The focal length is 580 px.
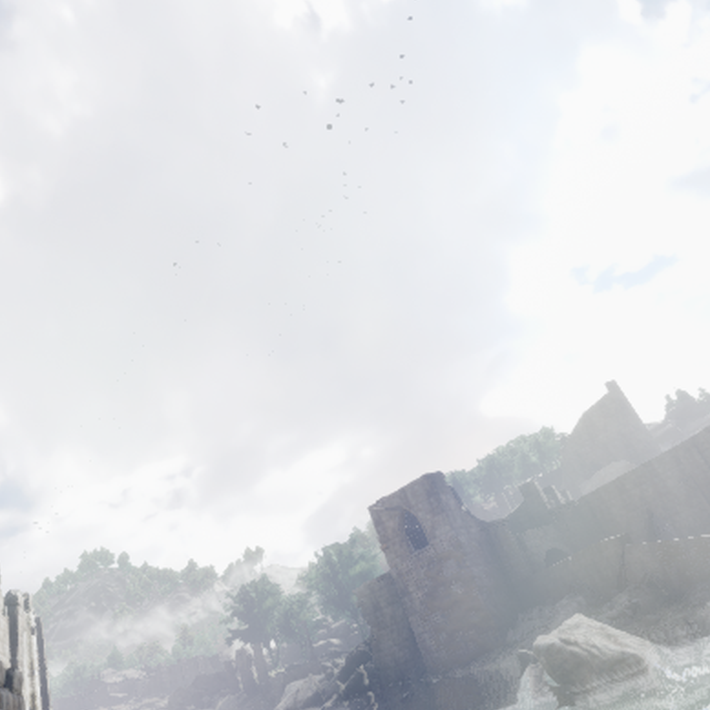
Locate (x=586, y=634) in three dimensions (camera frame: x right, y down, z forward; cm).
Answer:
(853, 1048, 2282)

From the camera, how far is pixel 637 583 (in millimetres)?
31184

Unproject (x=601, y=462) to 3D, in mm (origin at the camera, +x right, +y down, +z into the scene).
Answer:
(30385, 13581, 76282)

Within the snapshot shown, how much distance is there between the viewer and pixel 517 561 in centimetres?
4048

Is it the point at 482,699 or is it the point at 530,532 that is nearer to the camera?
the point at 482,699

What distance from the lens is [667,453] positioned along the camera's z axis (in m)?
39.5

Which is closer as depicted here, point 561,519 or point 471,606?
point 471,606

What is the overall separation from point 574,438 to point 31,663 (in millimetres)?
68241

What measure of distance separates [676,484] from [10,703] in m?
41.0

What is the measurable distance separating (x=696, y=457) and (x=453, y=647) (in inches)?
750

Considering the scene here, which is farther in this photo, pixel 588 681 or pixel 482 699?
pixel 482 699

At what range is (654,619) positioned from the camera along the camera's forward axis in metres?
27.5

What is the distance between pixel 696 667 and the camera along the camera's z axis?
72.8 ft

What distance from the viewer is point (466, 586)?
3800 centimetres

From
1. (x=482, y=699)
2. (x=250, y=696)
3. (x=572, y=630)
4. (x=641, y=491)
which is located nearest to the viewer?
(x=572, y=630)

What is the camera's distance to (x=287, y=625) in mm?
73639

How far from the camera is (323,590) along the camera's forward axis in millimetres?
75228

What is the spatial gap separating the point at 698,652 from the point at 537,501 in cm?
2351

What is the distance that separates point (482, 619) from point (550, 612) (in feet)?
13.5

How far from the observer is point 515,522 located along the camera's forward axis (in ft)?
157

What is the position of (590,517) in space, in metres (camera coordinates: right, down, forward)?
(16.97, 11.96, 44.60)

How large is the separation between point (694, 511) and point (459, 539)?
14471 mm

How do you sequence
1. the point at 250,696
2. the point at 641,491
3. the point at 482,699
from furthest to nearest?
the point at 250,696
the point at 641,491
the point at 482,699
